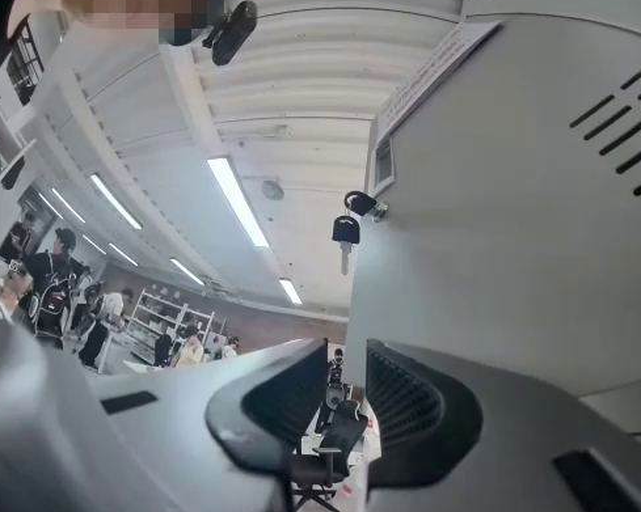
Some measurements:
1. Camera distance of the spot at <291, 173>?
about 1.79 metres
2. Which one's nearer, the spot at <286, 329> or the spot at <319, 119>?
the spot at <319, 119>
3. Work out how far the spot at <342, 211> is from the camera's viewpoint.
about 2.09 metres
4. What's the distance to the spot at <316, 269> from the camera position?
about 3.36 metres
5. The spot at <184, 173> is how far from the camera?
about 2.05 metres
